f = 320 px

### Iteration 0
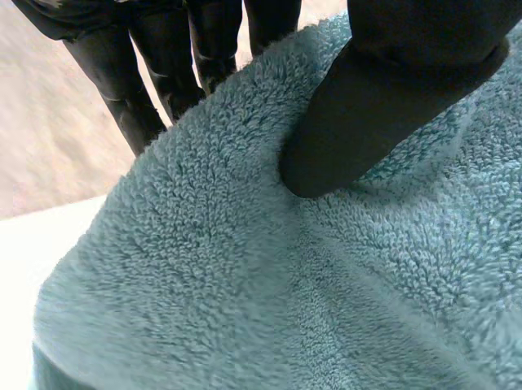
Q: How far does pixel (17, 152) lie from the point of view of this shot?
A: 51.8 centimeters
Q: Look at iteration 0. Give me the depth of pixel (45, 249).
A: 43.8 centimeters
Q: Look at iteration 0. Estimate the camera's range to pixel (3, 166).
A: 51.0 centimeters

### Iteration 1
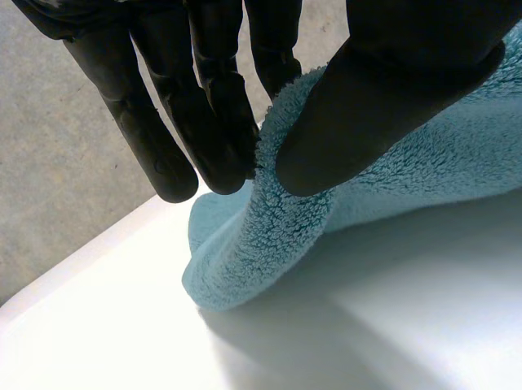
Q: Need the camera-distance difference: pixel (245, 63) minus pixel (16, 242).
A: 11.9 centimeters
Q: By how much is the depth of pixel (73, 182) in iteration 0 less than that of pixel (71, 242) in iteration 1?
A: 10.5 centimeters
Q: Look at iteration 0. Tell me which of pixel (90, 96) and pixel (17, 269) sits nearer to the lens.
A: pixel (17, 269)
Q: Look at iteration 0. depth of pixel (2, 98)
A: 49.3 centimeters
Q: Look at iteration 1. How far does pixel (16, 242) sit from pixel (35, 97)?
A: 29.3 centimeters
